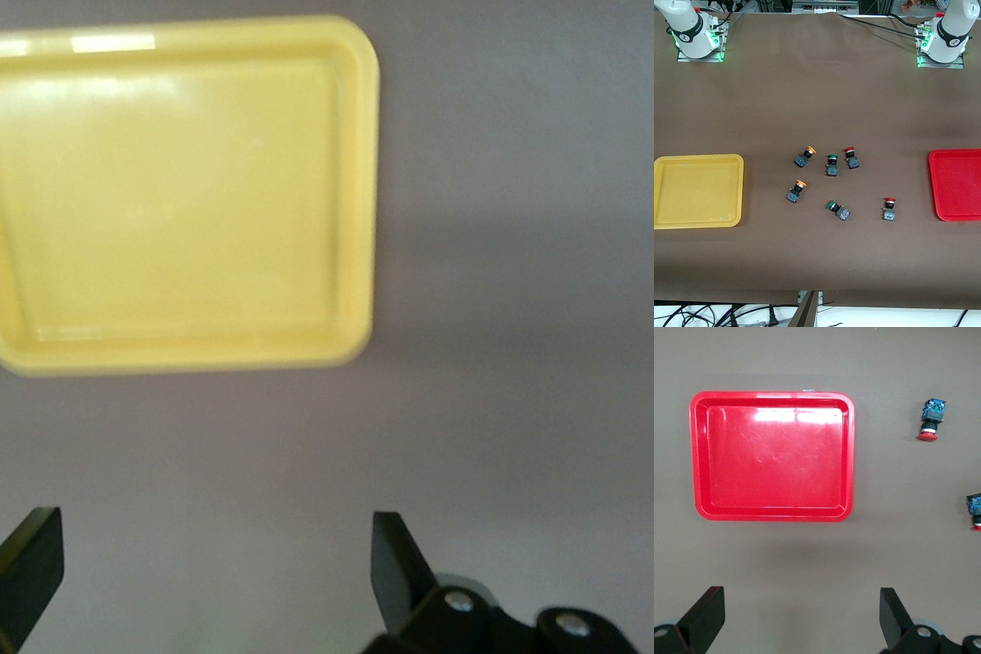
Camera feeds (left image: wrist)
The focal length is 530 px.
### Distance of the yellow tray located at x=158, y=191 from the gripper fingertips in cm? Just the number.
33.1

